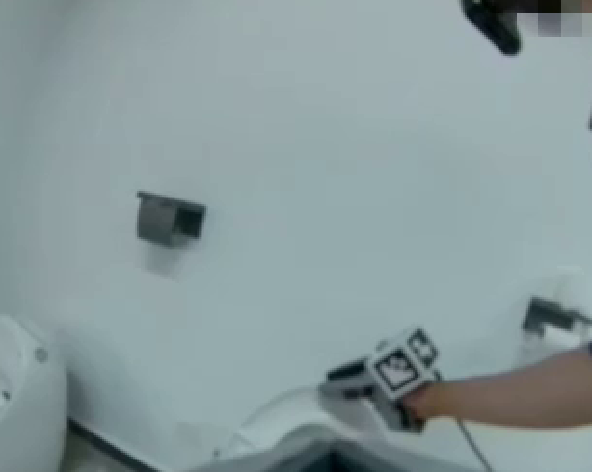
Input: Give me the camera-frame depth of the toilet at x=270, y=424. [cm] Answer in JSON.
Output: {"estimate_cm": 45.2}
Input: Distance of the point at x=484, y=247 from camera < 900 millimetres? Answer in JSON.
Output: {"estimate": true}
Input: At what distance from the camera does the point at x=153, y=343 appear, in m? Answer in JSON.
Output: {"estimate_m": 0.884}
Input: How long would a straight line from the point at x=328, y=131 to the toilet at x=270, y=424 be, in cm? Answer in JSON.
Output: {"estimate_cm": 71.7}
